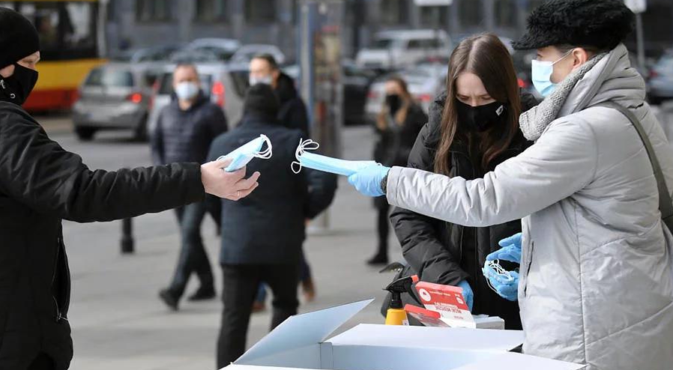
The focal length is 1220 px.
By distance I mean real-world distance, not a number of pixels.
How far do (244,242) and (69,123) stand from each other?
22272 mm

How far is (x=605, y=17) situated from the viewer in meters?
3.29

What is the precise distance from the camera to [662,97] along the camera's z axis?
3363 centimetres

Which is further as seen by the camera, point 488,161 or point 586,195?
point 488,161

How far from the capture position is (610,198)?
3157 millimetres

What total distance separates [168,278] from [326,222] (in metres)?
2.99

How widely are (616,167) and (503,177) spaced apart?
0.30m

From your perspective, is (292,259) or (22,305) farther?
(292,259)

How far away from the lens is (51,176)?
3.07m

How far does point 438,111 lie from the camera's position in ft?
13.6

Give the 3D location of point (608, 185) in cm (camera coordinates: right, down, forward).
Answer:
(70, 0, 316)

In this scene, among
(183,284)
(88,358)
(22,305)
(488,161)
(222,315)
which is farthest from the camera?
(183,284)

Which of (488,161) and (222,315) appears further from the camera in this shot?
(222,315)

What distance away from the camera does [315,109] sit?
13949 mm

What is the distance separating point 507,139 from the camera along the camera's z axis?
4.02 metres

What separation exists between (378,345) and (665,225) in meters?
0.86

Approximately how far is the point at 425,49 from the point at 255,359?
40.9 m

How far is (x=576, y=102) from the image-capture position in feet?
10.6

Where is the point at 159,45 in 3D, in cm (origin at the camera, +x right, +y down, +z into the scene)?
(-769, -606, 5261)

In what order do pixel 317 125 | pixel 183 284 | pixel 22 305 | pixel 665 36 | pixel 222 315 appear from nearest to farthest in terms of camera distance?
1. pixel 22 305
2. pixel 222 315
3. pixel 183 284
4. pixel 317 125
5. pixel 665 36

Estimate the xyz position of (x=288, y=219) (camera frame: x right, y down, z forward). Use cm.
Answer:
(-27, 19, 667)

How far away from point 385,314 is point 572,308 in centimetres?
106

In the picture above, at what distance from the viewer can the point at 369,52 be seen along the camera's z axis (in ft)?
143
